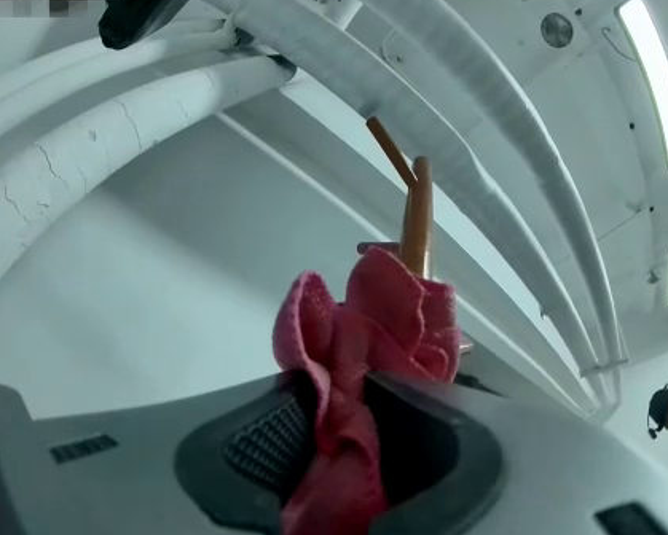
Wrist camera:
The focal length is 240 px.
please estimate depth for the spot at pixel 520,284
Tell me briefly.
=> The distance between the lens and the spot at pixel 520,284 is 100.3 cm.
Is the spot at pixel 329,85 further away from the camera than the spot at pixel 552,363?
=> nope
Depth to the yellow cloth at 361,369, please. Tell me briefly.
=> This image doesn't seem to have a yellow cloth in it.
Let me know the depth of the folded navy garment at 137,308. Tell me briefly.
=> No folded navy garment in view, so I can't say.
